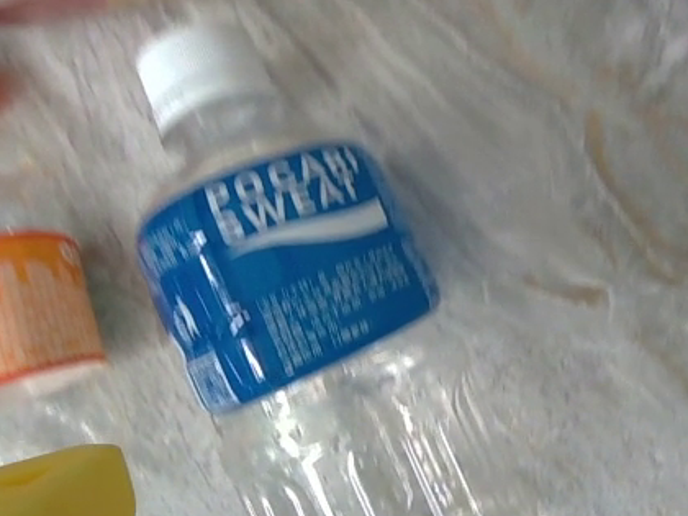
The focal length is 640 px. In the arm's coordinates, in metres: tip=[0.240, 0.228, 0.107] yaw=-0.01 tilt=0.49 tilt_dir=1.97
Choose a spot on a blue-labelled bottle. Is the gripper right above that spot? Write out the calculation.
Blue-labelled bottle: pixel (289, 276)
Spot straight below the gripper: (510, 350)
Offset right in the picture: about -0.039 m
Offset up in the picture: about 0.026 m
Picture right, in the arm's axes = (cos(yaw), sin(yaw)) = (cos(-0.01), sin(-0.01)) = (1.000, -0.010)
Picture up, in the arm's axes = (-sin(yaw), cos(yaw)) = (0.010, 1.000)
Move = offset right * picture right + offset up * picture up = -0.039 * (1.000, -0.010) + 0.026 * (0.010, 1.000) = (-0.039, 0.026) m
New position = tip + move = (0.240, 0.228) + (-0.039, 0.026) = (0.201, 0.254) m
Length of the move = sqrt((-0.039)^2 + 0.026^2) = 0.047 m
Lined up (within 0.02 m)? 0.047 >= 0.02, so no
